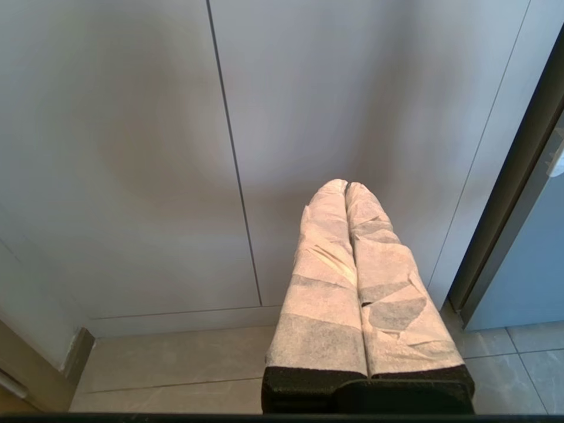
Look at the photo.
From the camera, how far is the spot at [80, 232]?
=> about 794 mm
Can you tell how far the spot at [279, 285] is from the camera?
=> about 975 mm
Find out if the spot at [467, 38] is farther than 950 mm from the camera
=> no
